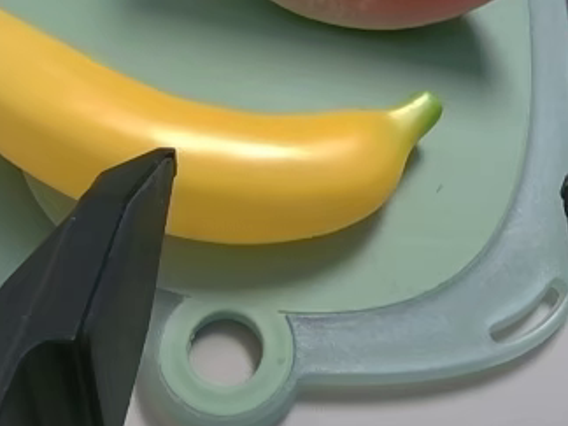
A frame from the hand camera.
how far away is the banana at <225, 148> from the camera in this shot It's roughly 175 mm from the lens.
how far away is the spot at <542, 169> from the camera in this shot It's roughly 218 mm from the lens.
how far away is the spot at <169, 25> from the camera in this shot It's roughly 234 mm from the lens.
how far away is the cutting board at <156, 60> from the camera in this shot It's roughly 225 mm from the lens.
how far away is the spot at <461, 137> from the camera in this shot It's roughly 220 mm from the lens.
